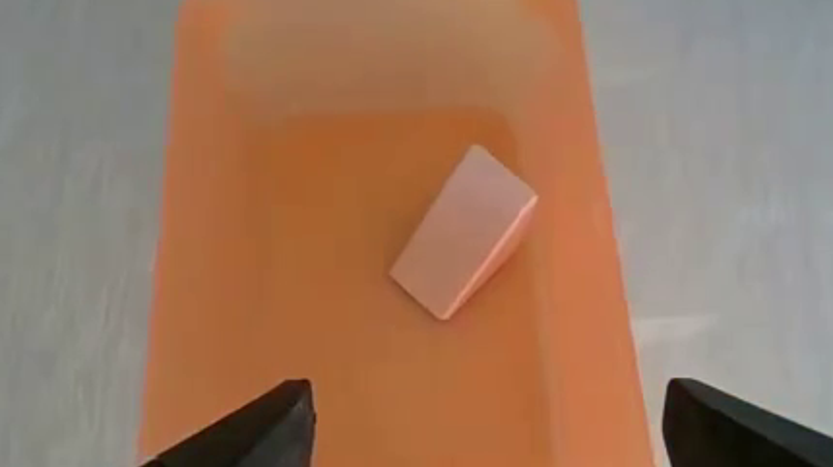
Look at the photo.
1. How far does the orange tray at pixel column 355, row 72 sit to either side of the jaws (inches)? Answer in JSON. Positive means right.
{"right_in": -1.5}
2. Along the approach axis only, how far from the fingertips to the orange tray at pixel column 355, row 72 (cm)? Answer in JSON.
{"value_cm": 16.3}
